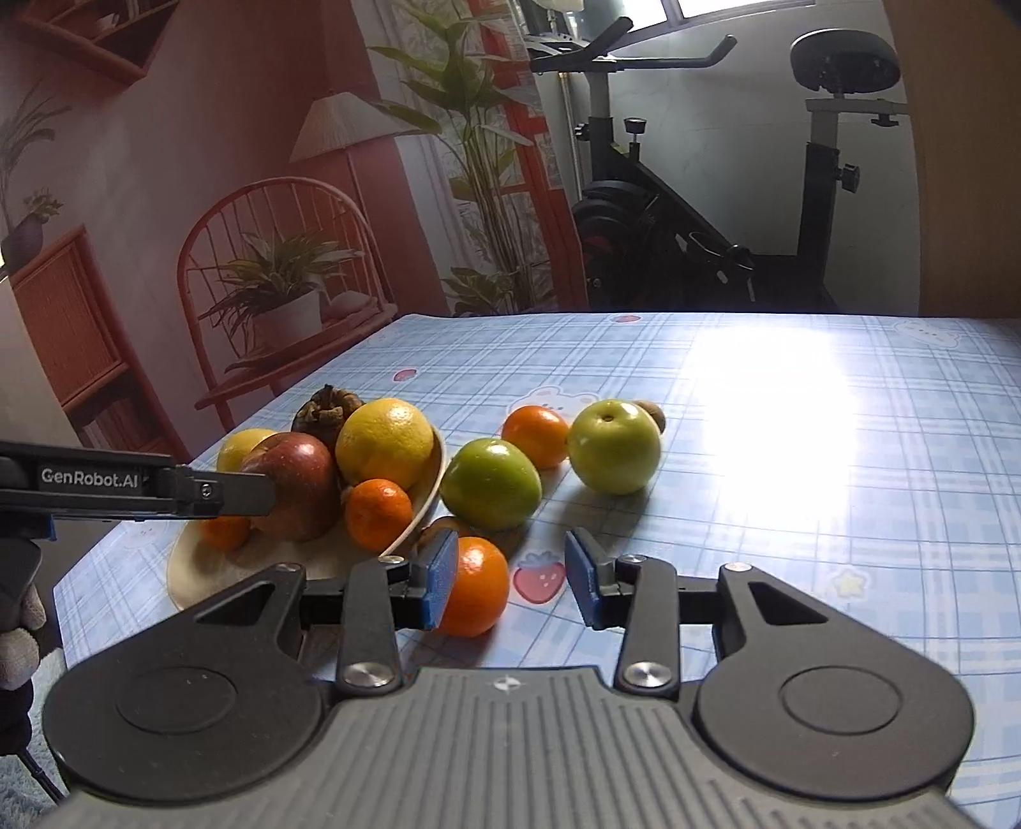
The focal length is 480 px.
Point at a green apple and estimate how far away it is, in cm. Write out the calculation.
Pixel: (614, 439)
Edge pixels: (614, 399), (614, 494)
Size in the image = 494 − 399 = 95 px
Real size ≈ 4.5 cm
Distance from the camera = focal length × real size ÷ size in the image = 480 × 4.5 ÷ 95 = 22.7 cm
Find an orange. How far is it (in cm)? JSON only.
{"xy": [480, 591], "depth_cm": 17.2}
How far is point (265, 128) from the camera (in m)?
0.70
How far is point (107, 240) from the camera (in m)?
0.61
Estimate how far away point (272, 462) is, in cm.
22.8
